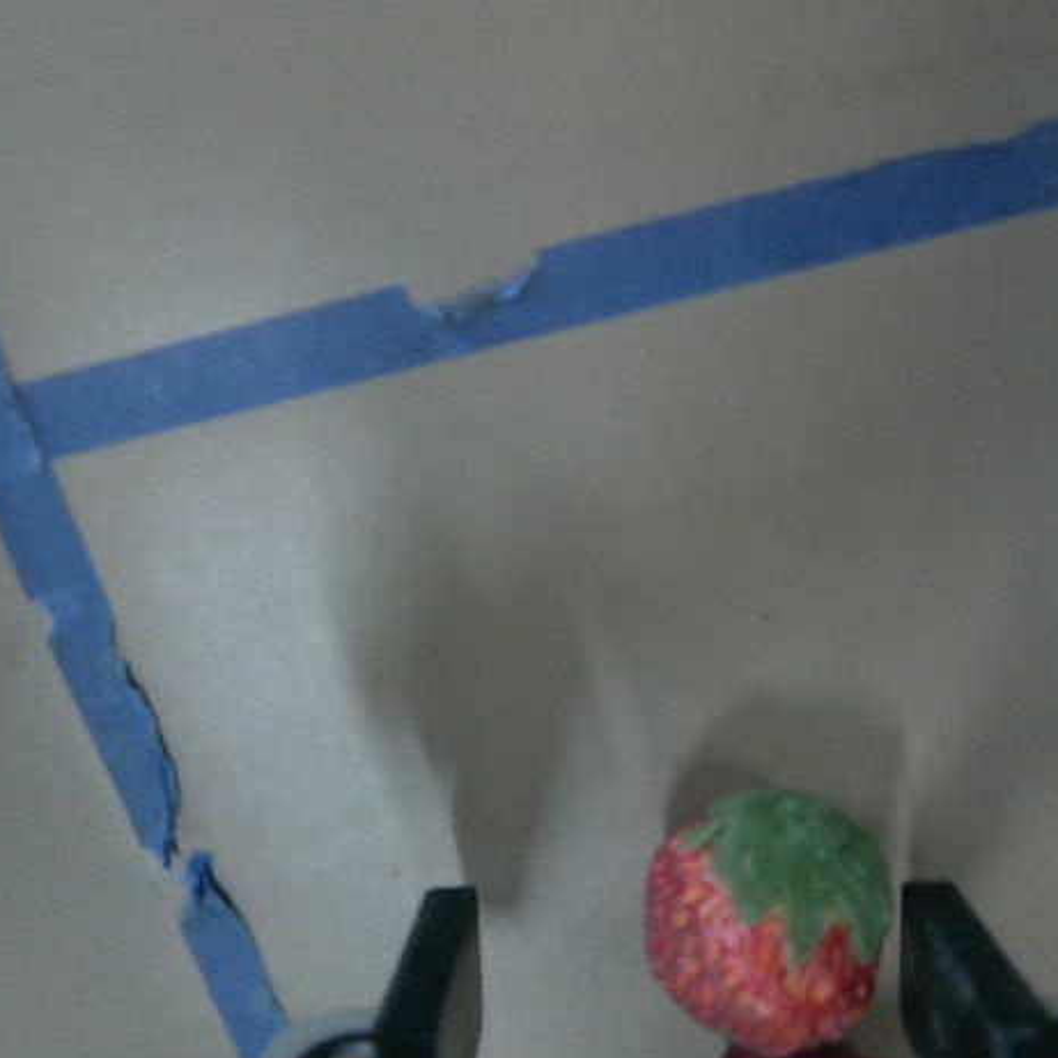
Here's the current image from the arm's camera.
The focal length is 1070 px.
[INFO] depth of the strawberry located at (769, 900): 131 mm
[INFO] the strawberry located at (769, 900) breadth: 30 mm
